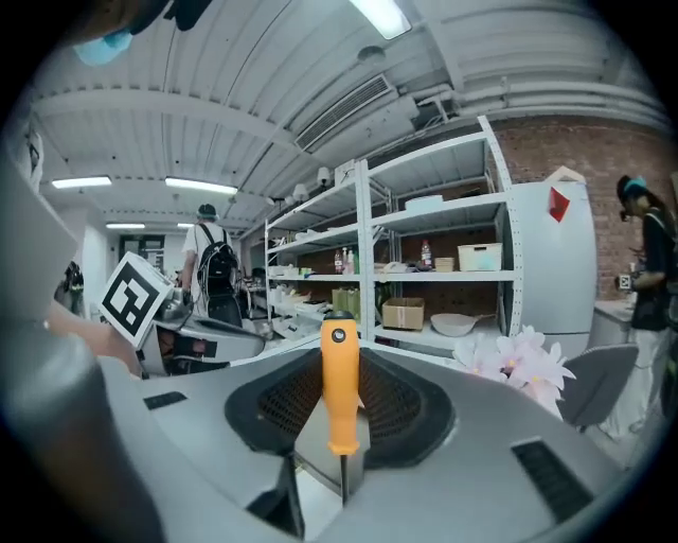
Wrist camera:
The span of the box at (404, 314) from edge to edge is 274 millimeters.
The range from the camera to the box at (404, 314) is 1027 millimeters.
